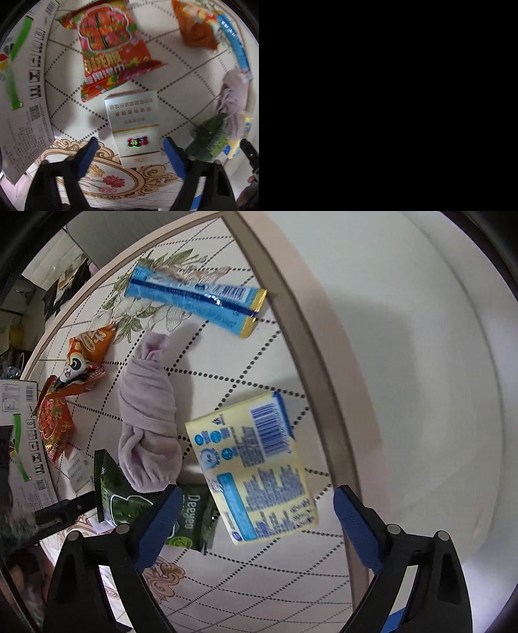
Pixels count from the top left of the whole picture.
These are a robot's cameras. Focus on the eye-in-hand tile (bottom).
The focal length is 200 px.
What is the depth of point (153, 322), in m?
0.152
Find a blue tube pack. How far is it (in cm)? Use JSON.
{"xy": [194, 298], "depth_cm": 13.0}
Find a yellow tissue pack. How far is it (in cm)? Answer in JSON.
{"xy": [252, 460], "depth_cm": 11.0}
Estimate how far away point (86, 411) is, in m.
0.168
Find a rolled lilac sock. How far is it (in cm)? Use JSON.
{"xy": [149, 421], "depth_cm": 13.3}
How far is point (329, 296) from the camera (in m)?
0.136
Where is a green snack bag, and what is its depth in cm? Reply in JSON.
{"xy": [129, 503], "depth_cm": 12.3}
